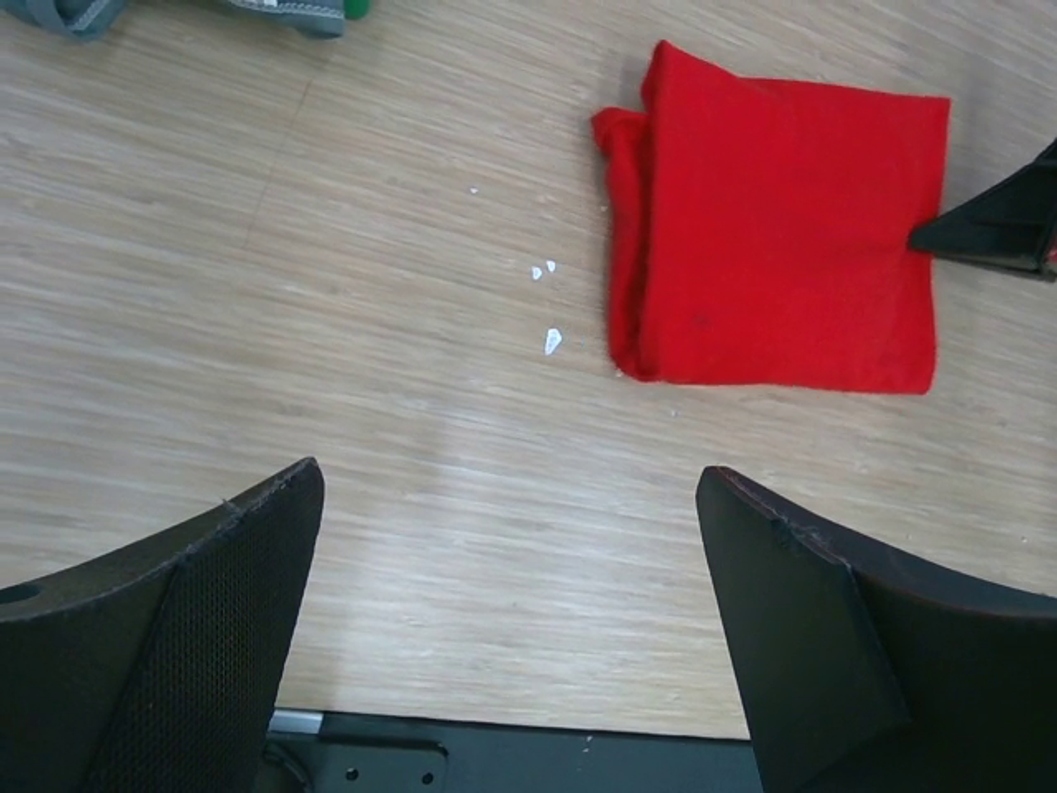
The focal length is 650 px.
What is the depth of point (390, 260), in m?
0.360
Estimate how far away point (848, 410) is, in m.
0.447
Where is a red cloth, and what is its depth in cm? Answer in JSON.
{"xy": [768, 199], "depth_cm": 40.7}
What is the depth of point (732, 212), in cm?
39.9
